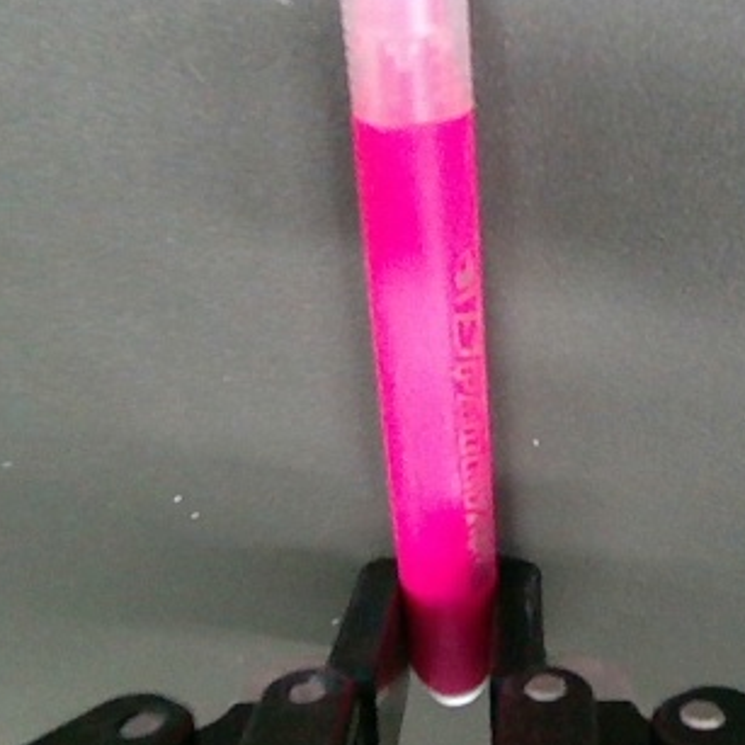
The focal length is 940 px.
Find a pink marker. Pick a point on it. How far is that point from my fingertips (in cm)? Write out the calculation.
Where the fingertips would meet: pixel (453, 662), depth: about 16.4 cm
Pink marker: pixel (425, 348), depth: about 12.4 cm
Forward = object depth - fingertip depth = 12.4 - 16.4 = -4.0 cm
Right of the fingertips: about -0.1 cm
Down from the fingertips: about -5.7 cm
Total distance = sqrt(forward^2 + right^2 + down^2) = sqrt((-4.0)^2 + (-0.1)^2 + (-5.7)^2) = 7.0 cm
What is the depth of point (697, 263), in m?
0.13
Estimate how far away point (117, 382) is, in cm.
14.6
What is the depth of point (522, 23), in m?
0.12
